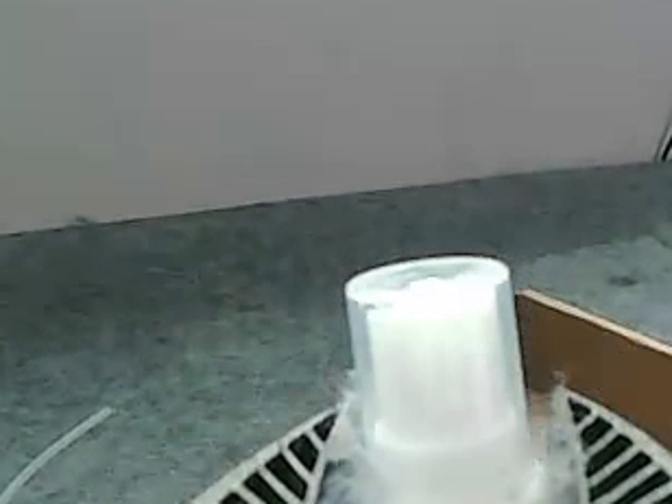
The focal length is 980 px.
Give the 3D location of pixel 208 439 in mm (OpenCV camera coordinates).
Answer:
(-46, 68, 358)

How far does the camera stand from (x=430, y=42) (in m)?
0.545

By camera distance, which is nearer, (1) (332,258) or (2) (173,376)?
(2) (173,376)

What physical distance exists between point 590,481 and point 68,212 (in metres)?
0.413

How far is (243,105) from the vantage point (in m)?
0.505

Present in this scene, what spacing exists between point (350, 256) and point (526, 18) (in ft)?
0.628

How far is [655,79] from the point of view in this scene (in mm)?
659

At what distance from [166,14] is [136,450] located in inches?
8.23

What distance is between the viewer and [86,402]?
0.368m

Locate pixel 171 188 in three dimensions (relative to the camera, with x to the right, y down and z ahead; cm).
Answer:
(-8.2, -3.2, 50.7)

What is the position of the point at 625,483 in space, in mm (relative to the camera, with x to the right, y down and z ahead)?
(31, 25, 103)

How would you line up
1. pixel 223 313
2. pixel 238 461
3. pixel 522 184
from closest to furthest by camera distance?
1. pixel 238 461
2. pixel 223 313
3. pixel 522 184

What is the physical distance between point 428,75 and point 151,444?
288 mm

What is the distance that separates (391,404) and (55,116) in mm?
384

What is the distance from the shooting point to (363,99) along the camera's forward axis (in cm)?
54.1

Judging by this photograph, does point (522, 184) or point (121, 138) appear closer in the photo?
point (121, 138)

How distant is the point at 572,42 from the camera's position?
1.975 feet

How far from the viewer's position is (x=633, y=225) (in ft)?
1.892

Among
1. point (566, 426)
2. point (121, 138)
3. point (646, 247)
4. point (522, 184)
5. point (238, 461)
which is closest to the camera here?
point (566, 426)

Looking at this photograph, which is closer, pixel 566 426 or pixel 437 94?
pixel 566 426

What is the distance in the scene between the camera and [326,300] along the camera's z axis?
454mm

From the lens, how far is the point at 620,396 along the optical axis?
39.0 cm
